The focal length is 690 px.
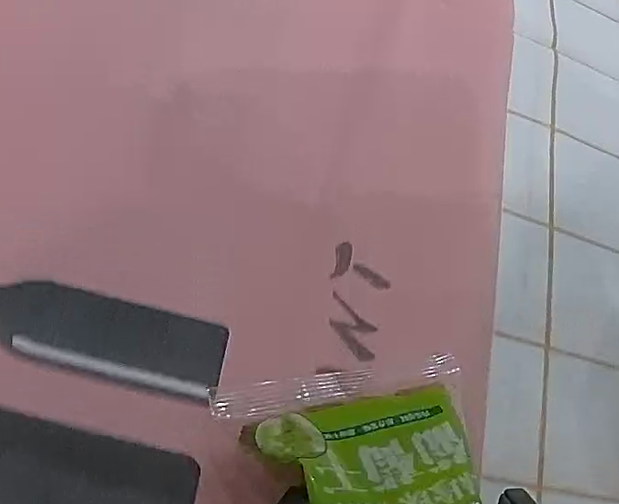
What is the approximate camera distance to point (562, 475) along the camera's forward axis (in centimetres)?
20.1

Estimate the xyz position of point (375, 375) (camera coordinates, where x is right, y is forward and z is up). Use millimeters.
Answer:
(19, 202, -37)

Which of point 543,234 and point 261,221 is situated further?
point 543,234

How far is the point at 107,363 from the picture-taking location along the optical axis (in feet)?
0.61

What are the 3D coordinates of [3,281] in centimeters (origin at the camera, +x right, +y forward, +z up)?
(-9.0, 18.7, -0.6)

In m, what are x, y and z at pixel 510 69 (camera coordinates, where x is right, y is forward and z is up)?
(0.083, 0.276, 0.079)

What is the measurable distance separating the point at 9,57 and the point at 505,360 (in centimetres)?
20.1

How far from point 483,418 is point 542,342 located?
37 millimetres

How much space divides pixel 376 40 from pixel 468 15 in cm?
5.2

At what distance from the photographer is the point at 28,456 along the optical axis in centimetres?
16.8

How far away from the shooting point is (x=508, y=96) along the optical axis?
0.880 feet

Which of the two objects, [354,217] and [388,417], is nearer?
[388,417]

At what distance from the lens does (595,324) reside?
23.1 centimetres

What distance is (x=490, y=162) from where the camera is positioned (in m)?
0.25

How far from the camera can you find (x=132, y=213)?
20.6cm

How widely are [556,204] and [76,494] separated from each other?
7.69 inches

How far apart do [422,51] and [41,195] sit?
0.16 meters

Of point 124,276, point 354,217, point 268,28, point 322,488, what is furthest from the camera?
point 268,28

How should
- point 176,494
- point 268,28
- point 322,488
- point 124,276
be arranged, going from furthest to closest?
point 268,28 → point 124,276 → point 176,494 → point 322,488

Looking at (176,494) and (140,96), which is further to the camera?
(140,96)

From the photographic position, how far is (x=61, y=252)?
0.20 meters

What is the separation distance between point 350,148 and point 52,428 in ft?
0.44

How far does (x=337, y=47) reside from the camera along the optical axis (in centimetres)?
25.6
